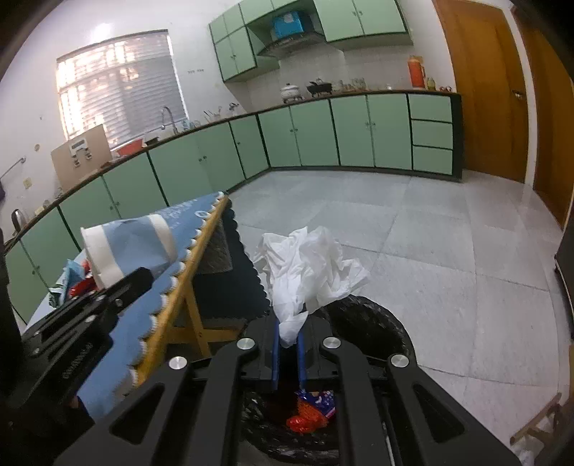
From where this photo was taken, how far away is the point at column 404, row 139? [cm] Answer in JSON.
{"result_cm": 154.8}
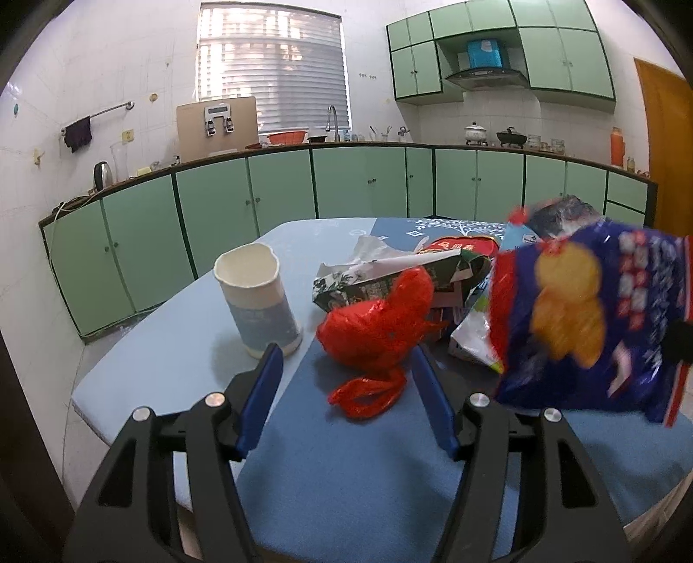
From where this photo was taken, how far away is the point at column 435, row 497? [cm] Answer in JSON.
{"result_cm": 9.1}
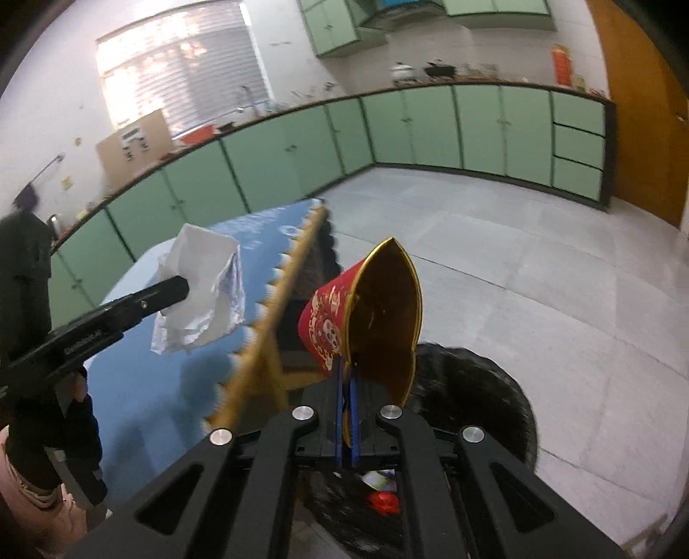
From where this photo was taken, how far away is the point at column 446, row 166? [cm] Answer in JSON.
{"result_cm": 189.0}
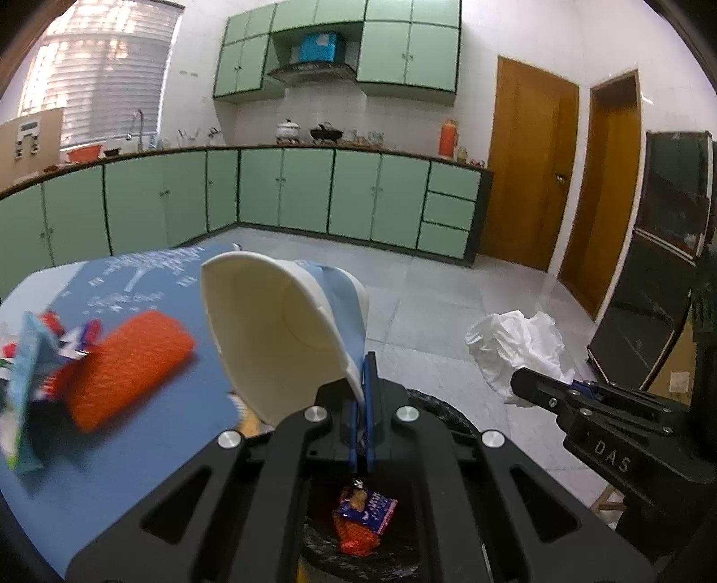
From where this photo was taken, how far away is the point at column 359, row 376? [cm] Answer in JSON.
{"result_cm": 9.5}
